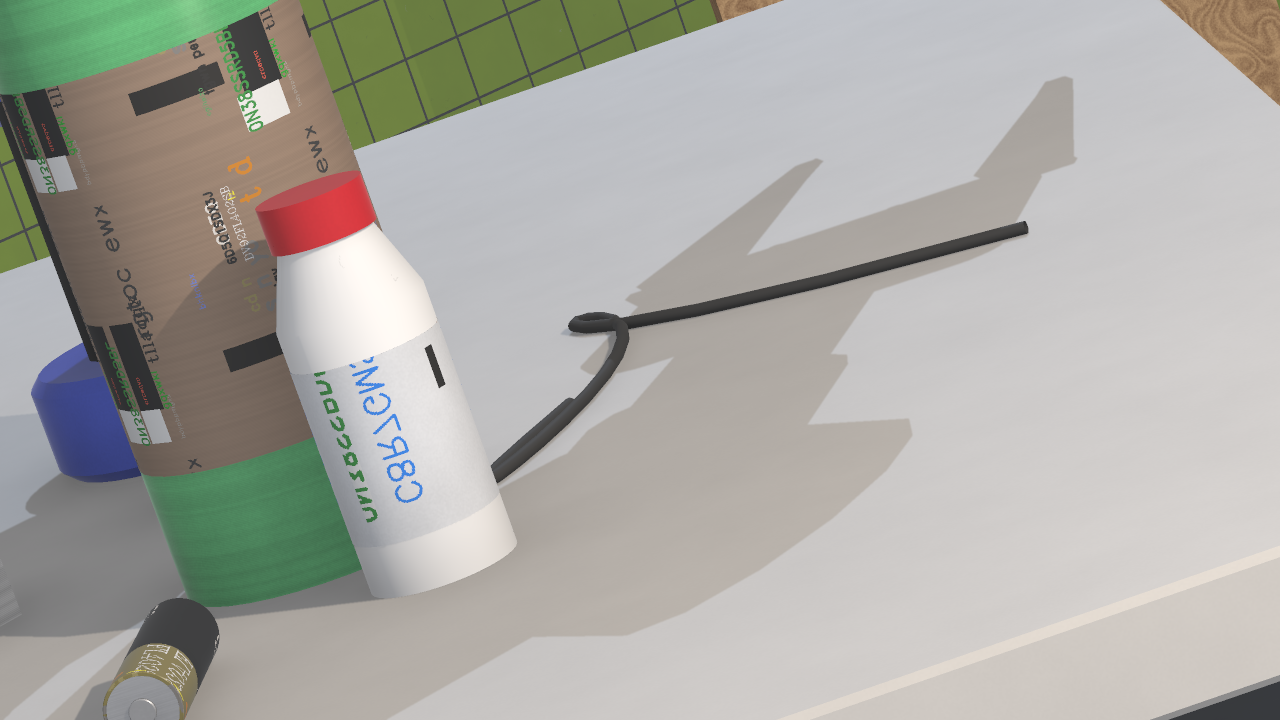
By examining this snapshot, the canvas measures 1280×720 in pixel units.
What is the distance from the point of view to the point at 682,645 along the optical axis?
1.277m

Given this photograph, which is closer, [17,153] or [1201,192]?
[1201,192]

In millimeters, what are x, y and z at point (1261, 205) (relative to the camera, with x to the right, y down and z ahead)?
(180, -45, 1528)

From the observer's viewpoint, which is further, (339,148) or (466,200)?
(466,200)

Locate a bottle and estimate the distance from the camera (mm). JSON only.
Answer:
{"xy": [381, 393], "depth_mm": 1407}

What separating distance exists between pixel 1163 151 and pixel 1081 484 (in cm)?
37.1

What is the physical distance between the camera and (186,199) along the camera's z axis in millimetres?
1446

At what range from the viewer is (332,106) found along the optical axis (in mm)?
1479

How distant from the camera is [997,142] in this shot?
1755mm

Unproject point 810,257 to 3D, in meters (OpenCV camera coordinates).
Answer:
(0.054, -0.033, 1.676)

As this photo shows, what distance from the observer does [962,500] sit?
1319 mm

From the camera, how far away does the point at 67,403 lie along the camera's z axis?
170.4 cm

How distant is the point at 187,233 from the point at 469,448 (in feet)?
0.332

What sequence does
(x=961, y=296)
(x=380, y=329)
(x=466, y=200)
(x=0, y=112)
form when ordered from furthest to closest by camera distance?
(x=466, y=200) > (x=0, y=112) > (x=961, y=296) > (x=380, y=329)

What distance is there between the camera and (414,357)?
141.0 centimetres

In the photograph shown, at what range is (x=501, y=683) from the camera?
4.265 feet

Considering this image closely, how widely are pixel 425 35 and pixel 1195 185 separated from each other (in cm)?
295.8

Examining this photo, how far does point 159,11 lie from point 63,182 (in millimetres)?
58
